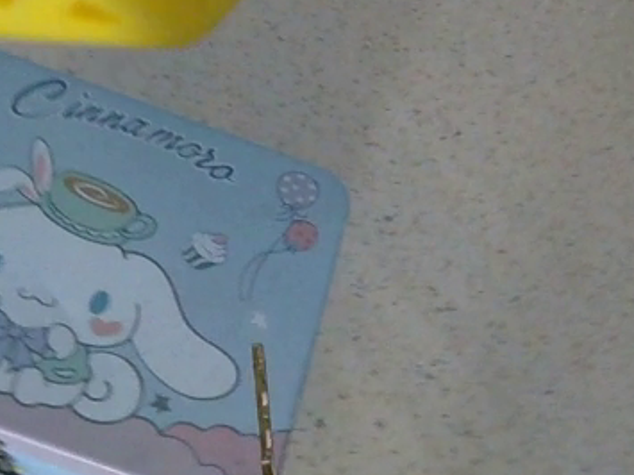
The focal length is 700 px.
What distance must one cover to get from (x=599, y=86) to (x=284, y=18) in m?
0.215

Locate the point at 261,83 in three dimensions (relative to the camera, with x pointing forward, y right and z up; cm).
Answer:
(39.0, -3.1, 8.5)

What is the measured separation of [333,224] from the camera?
251mm

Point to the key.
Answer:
(265, 408)

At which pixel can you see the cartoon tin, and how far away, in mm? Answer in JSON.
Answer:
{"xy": [50, 274], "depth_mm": 208}

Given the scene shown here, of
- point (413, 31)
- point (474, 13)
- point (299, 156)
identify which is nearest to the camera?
point (299, 156)

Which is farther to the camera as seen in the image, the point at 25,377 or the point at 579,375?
the point at 579,375

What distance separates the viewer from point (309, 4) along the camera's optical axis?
0.440m

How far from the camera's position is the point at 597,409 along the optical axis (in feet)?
1.094

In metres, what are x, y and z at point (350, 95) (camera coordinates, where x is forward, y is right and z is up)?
(0.405, 0.019, 0.081)

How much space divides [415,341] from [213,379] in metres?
0.141

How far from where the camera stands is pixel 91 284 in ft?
0.691

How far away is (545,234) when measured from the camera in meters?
0.388

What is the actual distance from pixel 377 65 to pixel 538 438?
231 millimetres

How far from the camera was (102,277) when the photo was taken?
213 mm

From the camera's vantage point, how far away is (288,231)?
0.243 metres

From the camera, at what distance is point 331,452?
0.283 m

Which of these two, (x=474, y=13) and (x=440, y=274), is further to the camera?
(x=474, y=13)

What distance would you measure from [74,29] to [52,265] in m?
0.139
